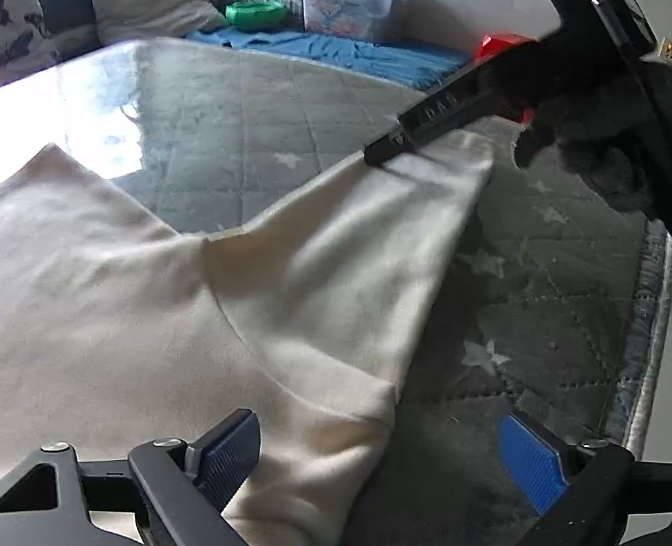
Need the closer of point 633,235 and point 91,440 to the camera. point 91,440
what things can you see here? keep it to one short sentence a cream garment, a grey quilted cover with stars, some blue fabric, a green object, a red object, a clear plastic container, cushions and black gripper parts.
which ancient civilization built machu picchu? the inca built machu picchu.
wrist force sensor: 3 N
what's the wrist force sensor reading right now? the wrist force sensor reads 3 N.
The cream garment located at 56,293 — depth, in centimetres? approx. 20.6 cm
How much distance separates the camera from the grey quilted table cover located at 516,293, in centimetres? approx. 23.6 cm
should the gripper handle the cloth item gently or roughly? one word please gently
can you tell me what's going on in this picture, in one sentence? a black gripper arm is at one corner of a cream garment spread out on a grey quilted surface, while another gripper's blue-padded jaws are open in the foreground.
